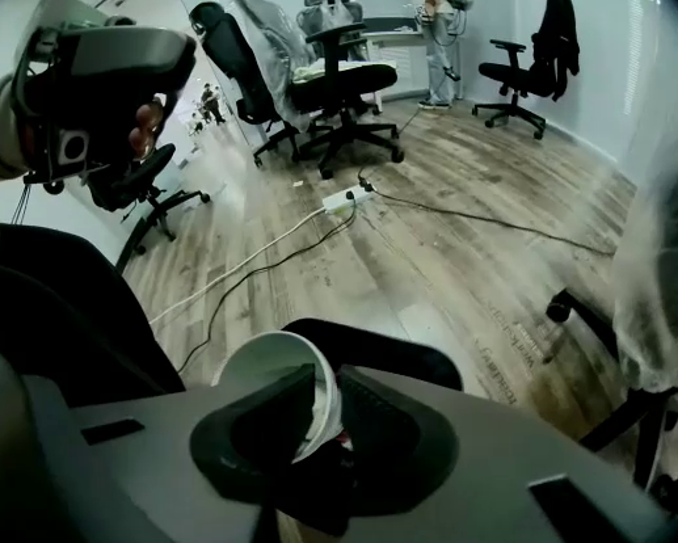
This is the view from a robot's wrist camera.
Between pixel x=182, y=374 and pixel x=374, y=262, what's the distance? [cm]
74.7cm
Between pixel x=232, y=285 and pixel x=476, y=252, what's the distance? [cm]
85.3cm
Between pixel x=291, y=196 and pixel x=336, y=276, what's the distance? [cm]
59.1cm
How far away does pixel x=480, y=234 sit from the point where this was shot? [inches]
23.3in
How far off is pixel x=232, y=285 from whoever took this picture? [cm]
69.6cm
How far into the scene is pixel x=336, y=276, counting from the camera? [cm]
61.6cm
